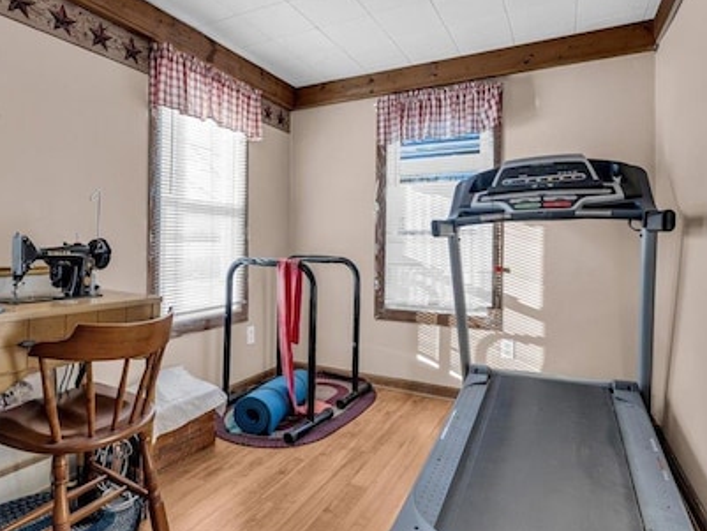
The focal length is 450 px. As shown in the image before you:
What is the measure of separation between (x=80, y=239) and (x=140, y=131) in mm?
718

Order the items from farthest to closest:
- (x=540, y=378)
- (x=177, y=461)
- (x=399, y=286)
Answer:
1. (x=399, y=286)
2. (x=540, y=378)
3. (x=177, y=461)

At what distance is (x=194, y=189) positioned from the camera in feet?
9.61

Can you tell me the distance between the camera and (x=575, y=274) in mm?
3117

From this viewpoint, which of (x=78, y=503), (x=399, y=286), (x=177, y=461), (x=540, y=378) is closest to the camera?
(x=78, y=503)

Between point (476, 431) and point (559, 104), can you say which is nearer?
point (476, 431)

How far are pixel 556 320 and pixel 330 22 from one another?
2.43 meters

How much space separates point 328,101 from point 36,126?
7.64ft

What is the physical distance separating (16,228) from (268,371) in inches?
89.4

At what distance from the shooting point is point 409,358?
3609mm

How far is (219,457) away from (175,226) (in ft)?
4.56

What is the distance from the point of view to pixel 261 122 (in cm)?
341

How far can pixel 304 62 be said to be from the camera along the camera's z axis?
3329 millimetres

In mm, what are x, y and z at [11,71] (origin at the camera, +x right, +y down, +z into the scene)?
(-1505, -852, 1823)

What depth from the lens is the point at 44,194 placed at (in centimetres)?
198

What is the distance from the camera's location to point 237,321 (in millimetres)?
3358

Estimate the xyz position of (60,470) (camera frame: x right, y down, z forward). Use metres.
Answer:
(-0.91, 0.63, 1.37)

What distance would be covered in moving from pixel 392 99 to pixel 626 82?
153 cm

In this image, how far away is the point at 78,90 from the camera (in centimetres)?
212

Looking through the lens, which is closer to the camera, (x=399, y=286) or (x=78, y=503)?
(x=78, y=503)

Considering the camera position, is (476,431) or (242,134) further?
(242,134)

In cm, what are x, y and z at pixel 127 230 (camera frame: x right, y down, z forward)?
(-127, -20, 243)

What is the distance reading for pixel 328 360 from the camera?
3860 millimetres
